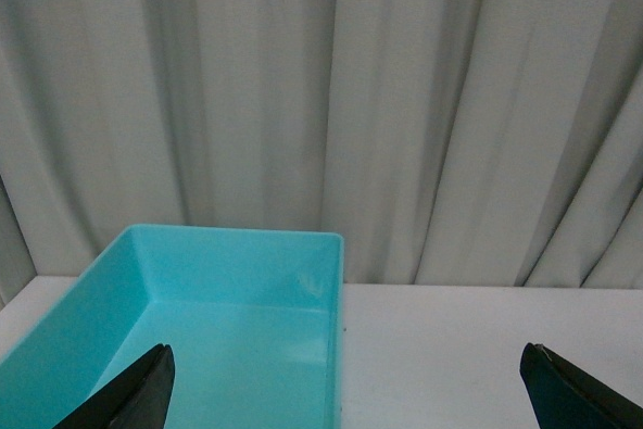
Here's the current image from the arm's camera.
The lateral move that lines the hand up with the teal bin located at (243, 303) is 8 centimeters to the left.
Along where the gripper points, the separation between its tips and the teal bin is 35 centimeters.
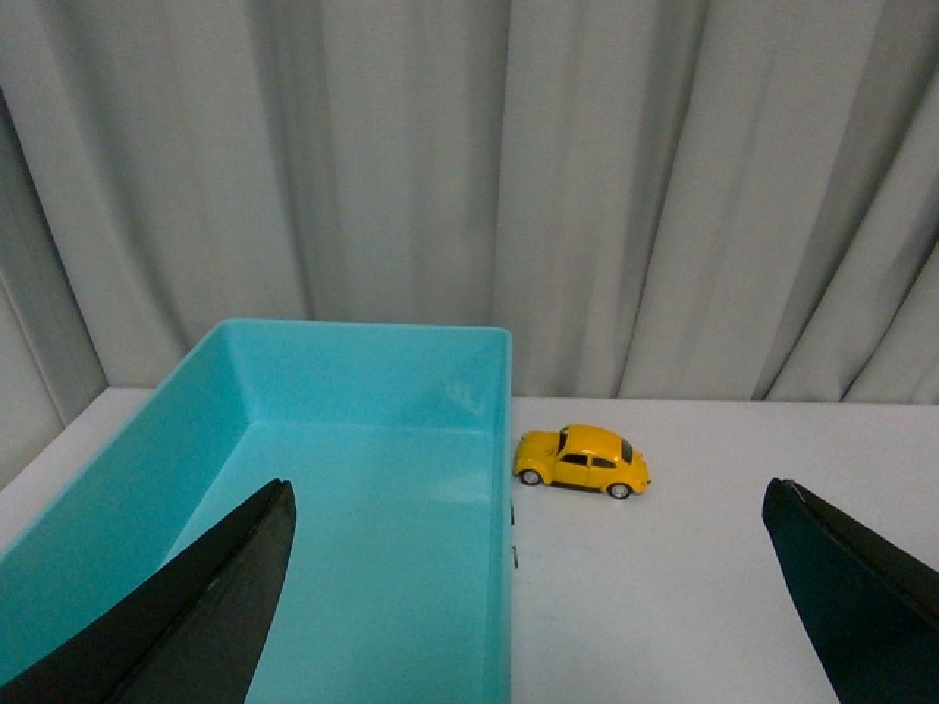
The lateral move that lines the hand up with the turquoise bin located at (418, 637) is 4 centimeters to the left.
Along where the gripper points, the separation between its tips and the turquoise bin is 14 centimeters.
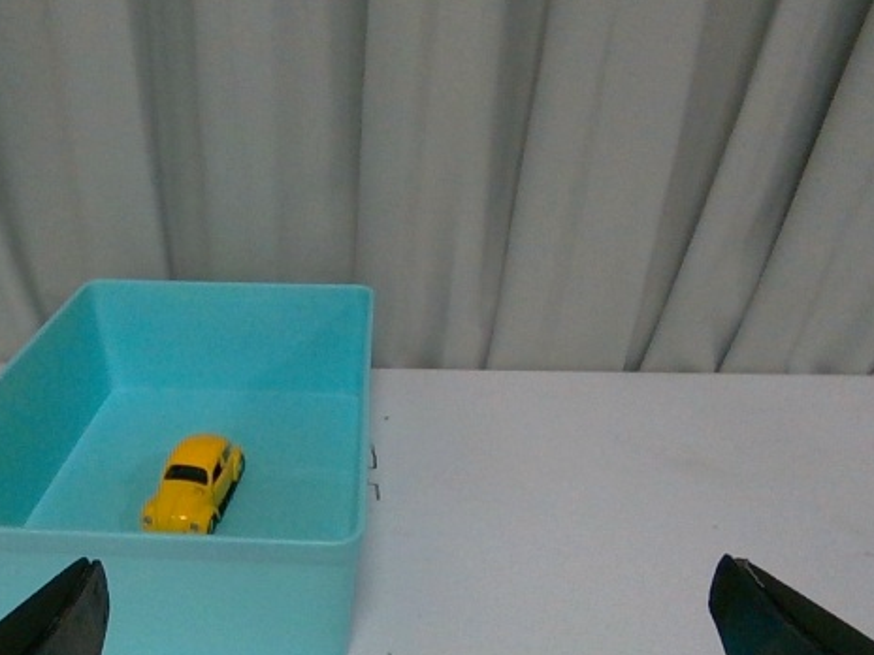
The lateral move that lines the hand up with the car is 9 centimeters to the left.
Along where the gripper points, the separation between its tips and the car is 31 centimeters.
